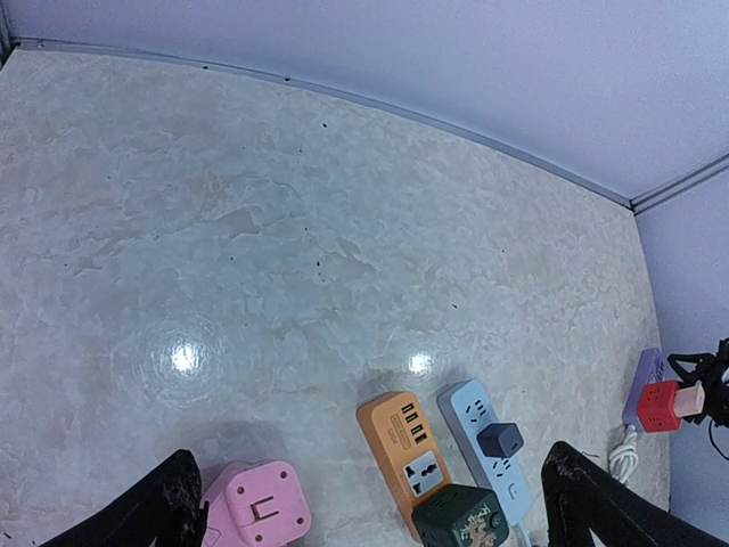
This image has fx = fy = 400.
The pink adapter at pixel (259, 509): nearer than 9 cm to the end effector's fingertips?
no
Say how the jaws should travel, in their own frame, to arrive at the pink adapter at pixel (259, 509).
left 7.8 cm, down 17.6 cm, forward 8.8 cm
